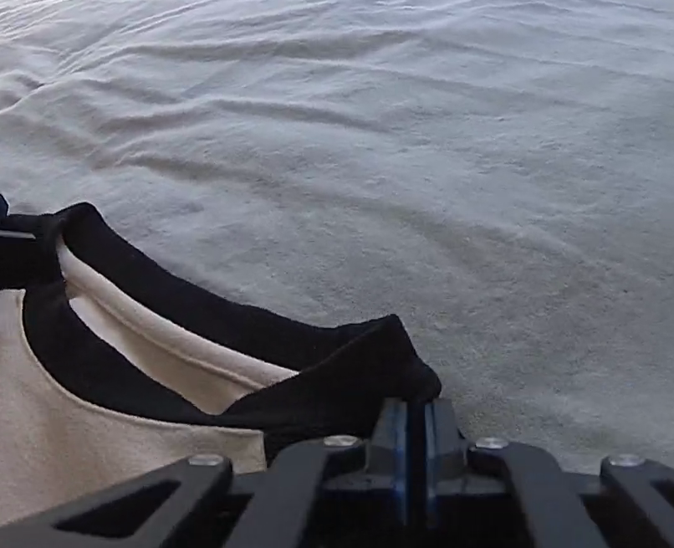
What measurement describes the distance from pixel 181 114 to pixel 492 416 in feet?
0.793

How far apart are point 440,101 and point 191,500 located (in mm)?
266

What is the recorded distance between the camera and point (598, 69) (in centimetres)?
32.4

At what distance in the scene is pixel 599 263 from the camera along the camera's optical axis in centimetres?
20.0

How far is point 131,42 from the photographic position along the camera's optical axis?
442 millimetres

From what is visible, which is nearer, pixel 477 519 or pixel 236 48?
pixel 477 519

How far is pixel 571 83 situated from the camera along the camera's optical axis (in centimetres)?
31.1

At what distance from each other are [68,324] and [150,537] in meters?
0.153

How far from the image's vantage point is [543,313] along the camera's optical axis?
7.36 inches

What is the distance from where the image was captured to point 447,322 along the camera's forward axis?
0.189 m

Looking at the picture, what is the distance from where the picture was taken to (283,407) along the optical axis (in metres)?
0.147

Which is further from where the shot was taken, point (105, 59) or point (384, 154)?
point (105, 59)

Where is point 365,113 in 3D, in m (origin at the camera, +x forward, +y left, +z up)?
(0.301, -0.013, 0.079)

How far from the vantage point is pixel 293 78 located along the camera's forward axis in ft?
1.131

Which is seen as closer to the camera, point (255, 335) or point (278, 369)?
point (278, 369)

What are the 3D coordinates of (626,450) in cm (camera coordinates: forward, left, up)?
(14.5, -7.4, -4.7)

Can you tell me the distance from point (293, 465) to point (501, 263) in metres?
0.136

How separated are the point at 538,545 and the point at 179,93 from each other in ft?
1.104

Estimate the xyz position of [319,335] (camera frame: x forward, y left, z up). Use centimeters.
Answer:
(18.5, 0.5, -1.8)

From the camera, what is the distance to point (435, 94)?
31.1 cm

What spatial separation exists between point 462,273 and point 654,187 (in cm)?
9.7

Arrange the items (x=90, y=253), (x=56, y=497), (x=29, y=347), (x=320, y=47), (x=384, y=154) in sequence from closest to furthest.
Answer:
(x=56, y=497), (x=29, y=347), (x=90, y=253), (x=384, y=154), (x=320, y=47)

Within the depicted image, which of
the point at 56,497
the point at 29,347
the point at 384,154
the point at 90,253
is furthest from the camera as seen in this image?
the point at 384,154
